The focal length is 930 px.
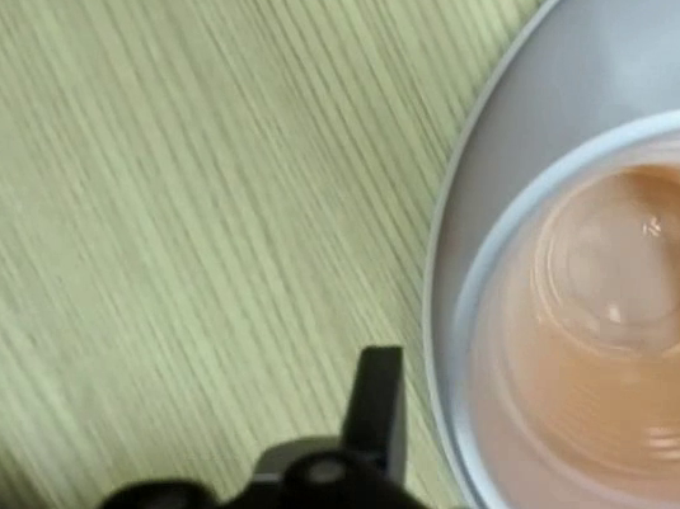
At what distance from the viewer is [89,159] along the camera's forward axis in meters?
0.291

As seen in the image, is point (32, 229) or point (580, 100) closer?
point (580, 100)

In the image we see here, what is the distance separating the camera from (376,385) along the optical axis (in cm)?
14.2

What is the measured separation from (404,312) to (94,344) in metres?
0.097

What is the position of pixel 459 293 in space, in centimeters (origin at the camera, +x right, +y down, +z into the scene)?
(3.6, 1.2, 27.3)

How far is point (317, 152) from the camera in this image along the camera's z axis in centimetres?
28.1

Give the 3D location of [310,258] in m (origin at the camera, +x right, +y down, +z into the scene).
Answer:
(-0.008, 0.001, 0.287)

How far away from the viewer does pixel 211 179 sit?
0.287 metres

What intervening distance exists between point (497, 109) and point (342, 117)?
46mm

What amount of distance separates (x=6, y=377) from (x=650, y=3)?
0.225m

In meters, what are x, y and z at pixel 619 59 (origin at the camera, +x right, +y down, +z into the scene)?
(0.080, -0.056, 0.262)

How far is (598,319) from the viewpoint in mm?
275

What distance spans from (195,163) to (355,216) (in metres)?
0.050

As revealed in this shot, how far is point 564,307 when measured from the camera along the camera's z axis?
0.276m

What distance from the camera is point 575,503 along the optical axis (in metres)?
0.284

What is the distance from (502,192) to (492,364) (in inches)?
2.09

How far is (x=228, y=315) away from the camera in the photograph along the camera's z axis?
29.4 centimetres

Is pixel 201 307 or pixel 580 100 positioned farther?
pixel 201 307

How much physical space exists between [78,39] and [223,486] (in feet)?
0.469

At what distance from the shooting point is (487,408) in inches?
11.13
